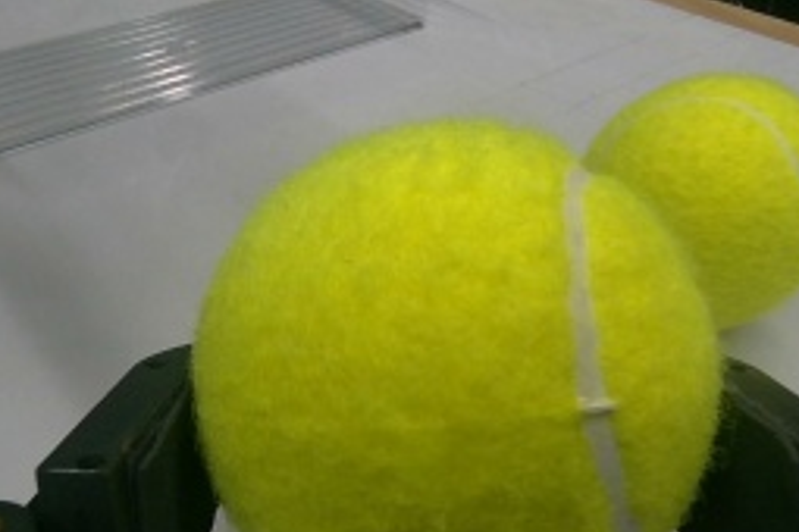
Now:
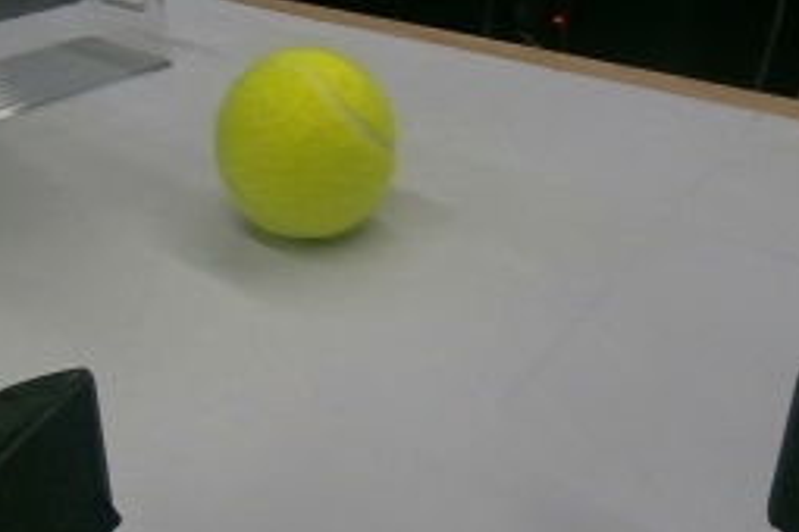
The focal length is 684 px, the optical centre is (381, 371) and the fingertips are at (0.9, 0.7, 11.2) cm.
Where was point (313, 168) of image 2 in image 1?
[743, 262]
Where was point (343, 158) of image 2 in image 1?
[791, 252]
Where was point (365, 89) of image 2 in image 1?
out of view
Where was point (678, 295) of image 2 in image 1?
out of view
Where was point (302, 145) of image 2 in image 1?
[742, 230]
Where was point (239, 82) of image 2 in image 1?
[644, 116]
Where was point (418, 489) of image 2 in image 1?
out of view
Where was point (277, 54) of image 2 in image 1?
[710, 86]
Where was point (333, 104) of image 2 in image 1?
[798, 176]
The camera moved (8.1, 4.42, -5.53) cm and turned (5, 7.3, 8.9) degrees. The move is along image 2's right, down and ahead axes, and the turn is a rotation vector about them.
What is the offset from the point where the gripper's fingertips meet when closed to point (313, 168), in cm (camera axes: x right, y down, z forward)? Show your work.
Same point in image 1: (743, 262)
Lens distortion: small
With the camera's turn undone = (743, 262) rotated by (-5, -7.3, -8.9) degrees = (620, 282)
Parallax in x = 620 - 313 = 307 px
Pixels from centre = 620 - 381 = 239 px
Depth = (focal length × move right - pixels from centre × move ahead) / parallax = (684 × 8.1 - 239 × (-5.53)) / 307 = (5540.4 - (-1321.67)) / 307 = 6862.07 / 307 = 22.4 cm
Right of the camera = (x - centre x) × depth / focal length = (313 - 381) × 22.4 / 684 = -2.2 cm
Down from the camera = (y - centre y) × depth / focal length = (168 - 371) × 22.4 / 684 = -6.6 cm
From the fingertips = (right, down, depth) - fingertips = (-2.2, -6.6, 22.4) - (0.9, 0.7, 11.2) = (-3.1, -7.3, 11.2) cm
Would closing now pinch that exact spot? no
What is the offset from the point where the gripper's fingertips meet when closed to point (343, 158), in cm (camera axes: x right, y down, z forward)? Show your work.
Same point in image 1: (791, 252)
Lens distortion: small
With the camera's turn undone = (791, 252) rotated by (-5, -7.3, -8.9) degrees = (659, 267)
Parallax in x = 659 - 343 = 316 px
Pixels from centre = 659 - 381 = 278 px
Depth = (focal length × move right - pixels from centre × move ahead) / parallax = (684 × 8.1 - 278 × (-5.53)) / 316 = (5540.4 - (-1537.34)) / 316 = 7077.74 / 316 = 22.4 cm
Right of the camera = (x - centre x) × depth / focal length = (343 - 381) × 22.4 / 684 = -1.2 cm
Down from the camera = (y - centre y) × depth / focal length = (158 - 371) × 22.4 / 684 = -7.0 cm
From the fingertips = (right, down, depth) - fingertips = (-1.2, -7.0, 22.4) - (0.9, 0.7, 11.2) = (-2.1, -7.7, 11.2) cm
Would closing now pinch that exact spot? no
